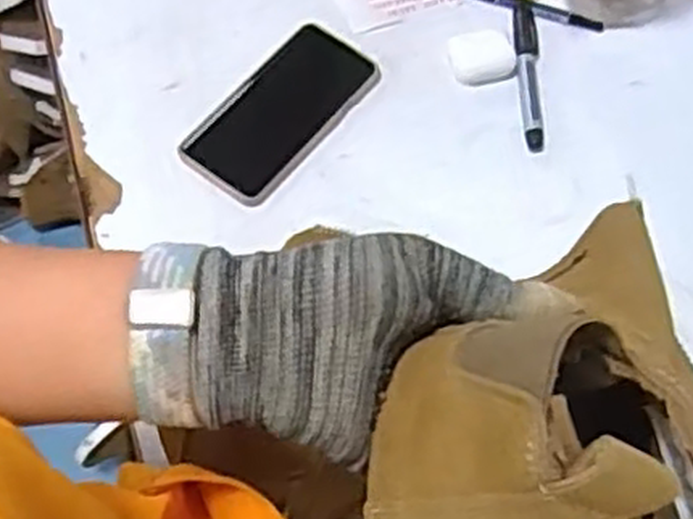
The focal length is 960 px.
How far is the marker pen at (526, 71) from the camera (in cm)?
77.5
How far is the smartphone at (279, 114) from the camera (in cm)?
74.9
